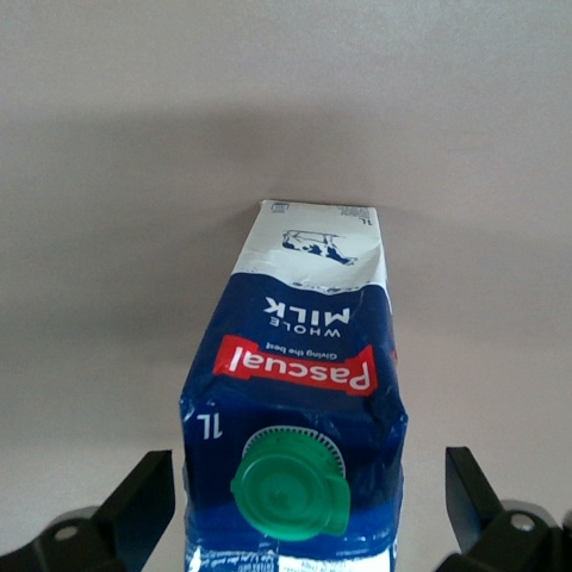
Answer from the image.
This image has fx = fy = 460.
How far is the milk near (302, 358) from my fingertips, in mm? 37
